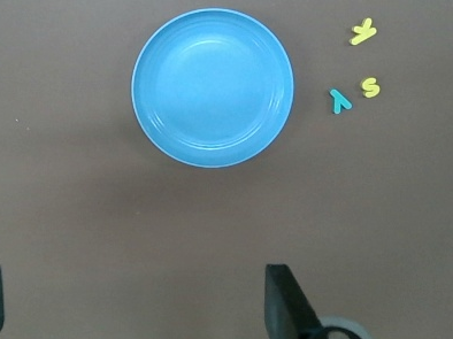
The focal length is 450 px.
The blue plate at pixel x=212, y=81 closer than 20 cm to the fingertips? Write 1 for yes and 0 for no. 0
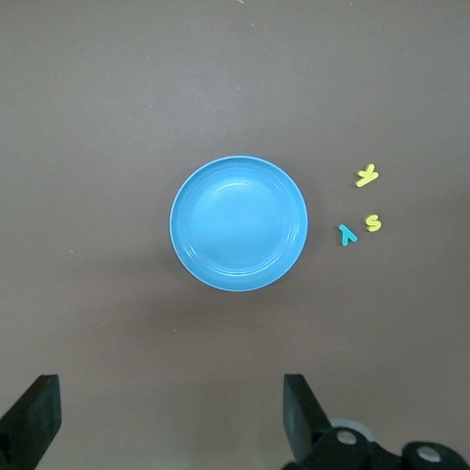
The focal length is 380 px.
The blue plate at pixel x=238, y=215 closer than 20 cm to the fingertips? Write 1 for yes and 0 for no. 0
